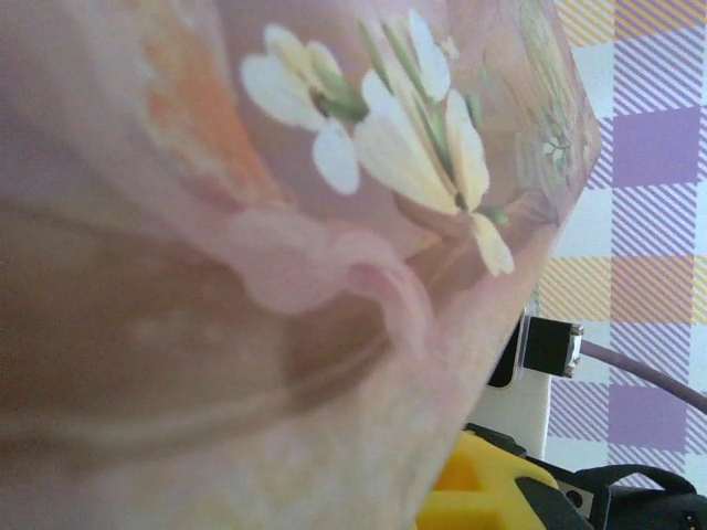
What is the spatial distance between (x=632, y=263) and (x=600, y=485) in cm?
48.5

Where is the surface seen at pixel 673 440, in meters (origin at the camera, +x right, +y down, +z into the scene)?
(0.430, 0.229, 0.566)

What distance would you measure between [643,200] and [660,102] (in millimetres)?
118

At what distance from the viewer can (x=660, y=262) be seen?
1.782 feet

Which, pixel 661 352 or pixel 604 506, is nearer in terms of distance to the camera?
pixel 604 506

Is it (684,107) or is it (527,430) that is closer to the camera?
(527,430)

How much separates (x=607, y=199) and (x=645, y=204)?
44mm

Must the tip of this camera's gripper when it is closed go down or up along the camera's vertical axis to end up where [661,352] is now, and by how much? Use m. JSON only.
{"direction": "down", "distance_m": 0.077}

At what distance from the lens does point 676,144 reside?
518 mm

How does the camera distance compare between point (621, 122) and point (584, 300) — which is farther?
point (584, 300)

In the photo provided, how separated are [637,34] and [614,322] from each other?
0.359 metres

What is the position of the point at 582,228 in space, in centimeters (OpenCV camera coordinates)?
(31.3, -5.1, 57.2)

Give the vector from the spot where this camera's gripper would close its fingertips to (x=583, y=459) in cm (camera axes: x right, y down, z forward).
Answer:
(33.8, 24.2, 52.1)

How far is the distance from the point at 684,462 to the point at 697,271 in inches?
10.03

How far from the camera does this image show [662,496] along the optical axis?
20.7 centimetres

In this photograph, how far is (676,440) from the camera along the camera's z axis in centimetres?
56.5

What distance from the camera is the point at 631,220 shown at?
548 mm

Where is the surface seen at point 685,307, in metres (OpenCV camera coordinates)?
(0.426, 0.052, 0.540)

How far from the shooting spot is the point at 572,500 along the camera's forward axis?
0.162 m

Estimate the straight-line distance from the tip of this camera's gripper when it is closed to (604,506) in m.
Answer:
0.125

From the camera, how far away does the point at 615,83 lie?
0.532 m

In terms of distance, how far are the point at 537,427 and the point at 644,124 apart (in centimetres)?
51.3

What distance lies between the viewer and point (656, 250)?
21.36 inches

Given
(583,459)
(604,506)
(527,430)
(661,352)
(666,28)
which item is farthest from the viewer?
(583,459)

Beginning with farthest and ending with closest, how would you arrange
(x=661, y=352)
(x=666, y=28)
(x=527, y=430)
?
(x=661, y=352) > (x=666, y=28) > (x=527, y=430)

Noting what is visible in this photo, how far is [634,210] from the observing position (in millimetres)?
546
